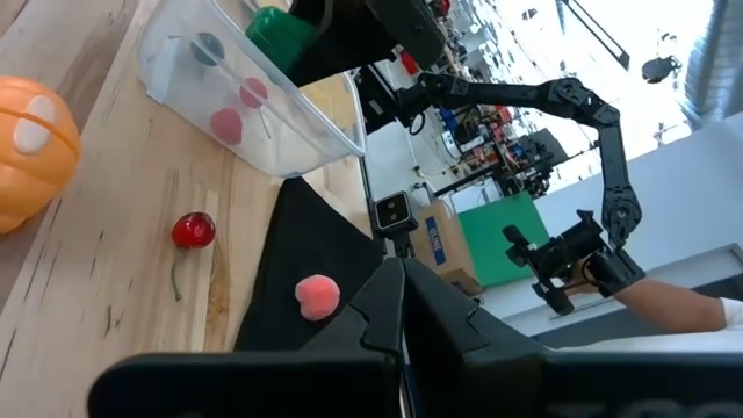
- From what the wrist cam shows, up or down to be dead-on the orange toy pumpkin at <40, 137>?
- Up
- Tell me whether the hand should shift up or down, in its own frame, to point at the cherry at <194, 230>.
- Down
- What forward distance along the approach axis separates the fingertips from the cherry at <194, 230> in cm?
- Roughly 10.1 centimetres
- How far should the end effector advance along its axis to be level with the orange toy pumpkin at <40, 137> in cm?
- Roughly 5.0 centimetres
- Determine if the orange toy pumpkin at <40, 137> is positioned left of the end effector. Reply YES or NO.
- YES
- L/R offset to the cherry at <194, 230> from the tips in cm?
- Left by 11.3 centimetres
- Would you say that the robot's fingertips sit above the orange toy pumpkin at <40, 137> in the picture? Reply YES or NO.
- NO
